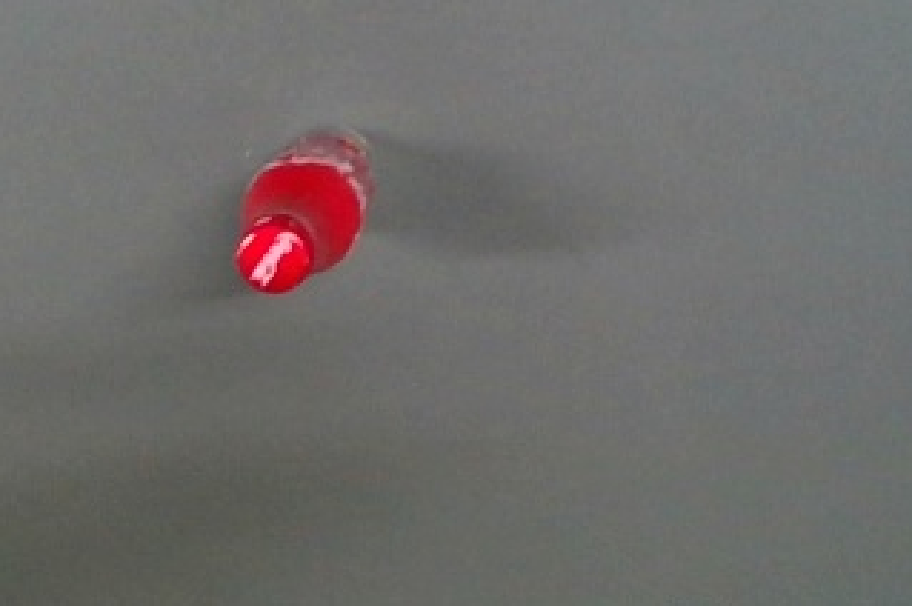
In this image, the depth of the red cap is roughly 404 millimeters.
Width-wise, the red cap comes in at 27 millimeters.
